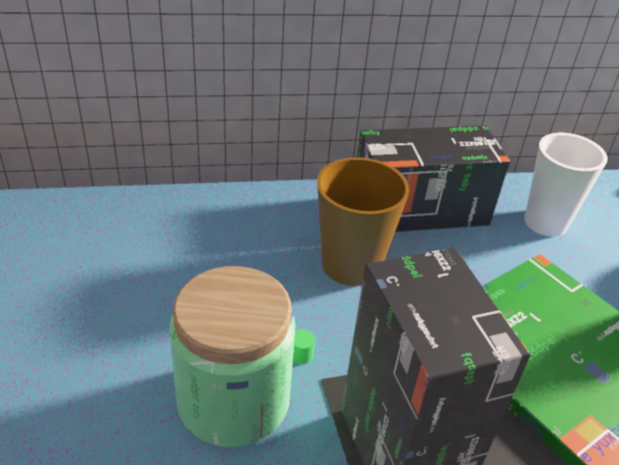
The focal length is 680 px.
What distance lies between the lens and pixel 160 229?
0.690 meters

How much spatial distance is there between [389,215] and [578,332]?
0.650 feet

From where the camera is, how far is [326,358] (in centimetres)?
58.0

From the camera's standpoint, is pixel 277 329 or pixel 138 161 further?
pixel 138 161

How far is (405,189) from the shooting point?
0.606 m

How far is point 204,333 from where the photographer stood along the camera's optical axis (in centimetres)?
44.8

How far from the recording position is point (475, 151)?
68.2cm

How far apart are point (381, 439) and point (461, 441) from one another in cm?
5.6

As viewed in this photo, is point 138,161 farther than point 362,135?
Yes

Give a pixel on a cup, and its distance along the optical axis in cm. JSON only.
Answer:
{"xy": [561, 181], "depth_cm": 67.0}

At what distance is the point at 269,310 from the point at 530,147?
1.902 feet

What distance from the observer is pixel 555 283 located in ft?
2.115

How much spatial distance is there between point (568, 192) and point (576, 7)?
254 mm

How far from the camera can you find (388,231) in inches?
23.72

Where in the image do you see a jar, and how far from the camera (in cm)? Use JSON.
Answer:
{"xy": [232, 355], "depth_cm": 44.1}

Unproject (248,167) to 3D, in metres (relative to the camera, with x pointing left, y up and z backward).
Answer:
(0.078, 0.083, -0.872)

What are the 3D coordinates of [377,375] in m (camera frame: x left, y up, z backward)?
(-0.044, -0.094, -0.448)

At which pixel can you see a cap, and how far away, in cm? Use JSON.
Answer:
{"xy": [303, 346], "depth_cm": 56.1}

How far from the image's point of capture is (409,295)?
0.416 meters
